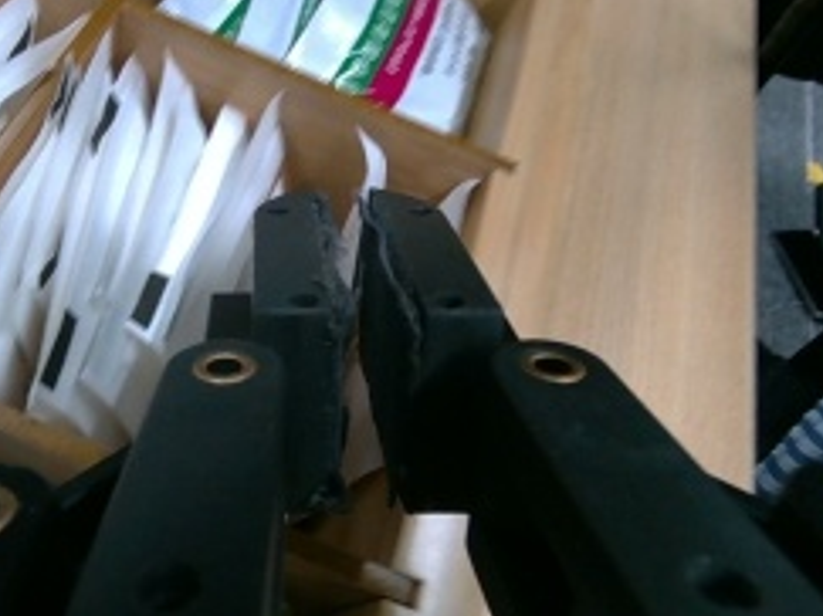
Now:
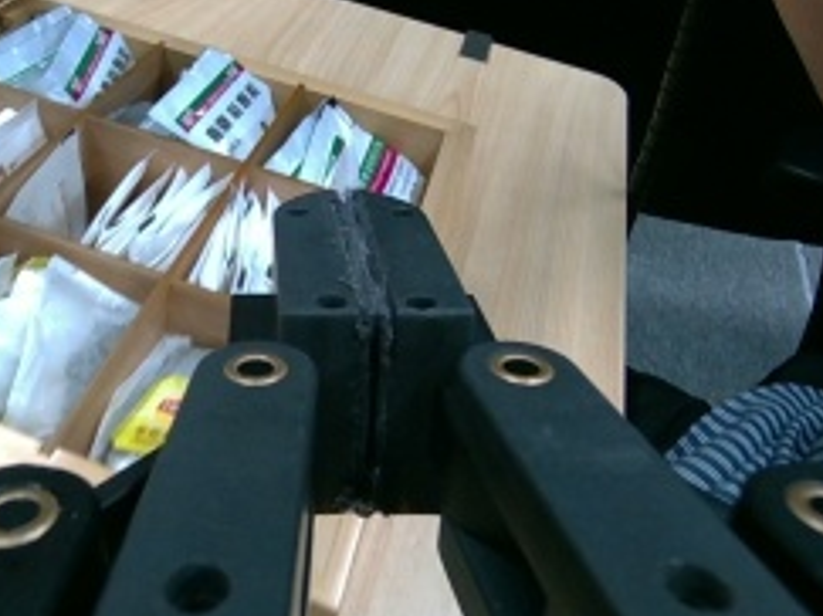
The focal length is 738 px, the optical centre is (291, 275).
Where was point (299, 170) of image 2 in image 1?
[242, 16]
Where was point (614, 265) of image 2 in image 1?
[739, 184]
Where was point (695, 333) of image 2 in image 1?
hidden
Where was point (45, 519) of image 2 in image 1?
on the gripper
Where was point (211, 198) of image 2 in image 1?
[22, 83]
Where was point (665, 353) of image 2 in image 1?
hidden
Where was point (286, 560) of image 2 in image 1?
on the gripper
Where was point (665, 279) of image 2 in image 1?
hidden
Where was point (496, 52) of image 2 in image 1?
out of view
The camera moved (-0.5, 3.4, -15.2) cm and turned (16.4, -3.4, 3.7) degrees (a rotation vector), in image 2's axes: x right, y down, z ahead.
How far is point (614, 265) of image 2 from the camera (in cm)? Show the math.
Match in image 1: (739, 184)
Lens distortion: small
Corrected for the turn = (739, 184) rotated by (-16.4, 3.4, -3.7) degrees = (801, 366)
Parallax in x = 801 - 614 = 187 px
Pixels from centre = 801 - 291 = 510 px
Depth = (focal length · move right - pixels from centre · move ahead) / parallax = (738 · (-0.5) - 510 · (-15.2)) / 187 = (-369 - (-7752)) / 187 = 7383 / 187 = 39.5 cm
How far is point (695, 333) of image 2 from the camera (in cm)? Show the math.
Match in image 1: hidden, so can't triangulate
Depth ≈ 134.5 cm
